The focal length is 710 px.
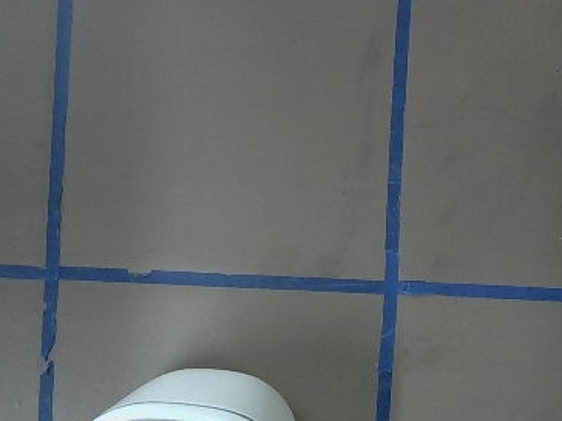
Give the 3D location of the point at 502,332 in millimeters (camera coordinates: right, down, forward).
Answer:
(162, 90, 508)

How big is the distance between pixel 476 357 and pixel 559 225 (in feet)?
0.376

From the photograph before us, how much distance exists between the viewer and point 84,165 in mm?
531

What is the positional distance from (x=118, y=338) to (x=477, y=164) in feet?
0.953

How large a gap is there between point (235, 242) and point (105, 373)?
13.4 cm

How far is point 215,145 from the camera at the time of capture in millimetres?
525

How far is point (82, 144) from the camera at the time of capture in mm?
531

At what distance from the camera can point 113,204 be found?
53.1cm

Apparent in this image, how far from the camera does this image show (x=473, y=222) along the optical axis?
0.510 metres

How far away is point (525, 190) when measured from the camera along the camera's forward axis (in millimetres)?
506

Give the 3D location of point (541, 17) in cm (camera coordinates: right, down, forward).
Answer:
(18.9, -14.1, 50.5)

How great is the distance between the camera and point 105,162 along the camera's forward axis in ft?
1.740

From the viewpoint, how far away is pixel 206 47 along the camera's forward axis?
0.525m

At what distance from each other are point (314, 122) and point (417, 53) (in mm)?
90

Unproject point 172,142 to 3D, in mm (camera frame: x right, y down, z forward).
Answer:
(-77, -49, 527)

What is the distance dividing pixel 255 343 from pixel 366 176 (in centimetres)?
14.6

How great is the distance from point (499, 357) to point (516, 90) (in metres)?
0.197

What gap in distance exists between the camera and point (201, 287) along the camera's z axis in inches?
20.75
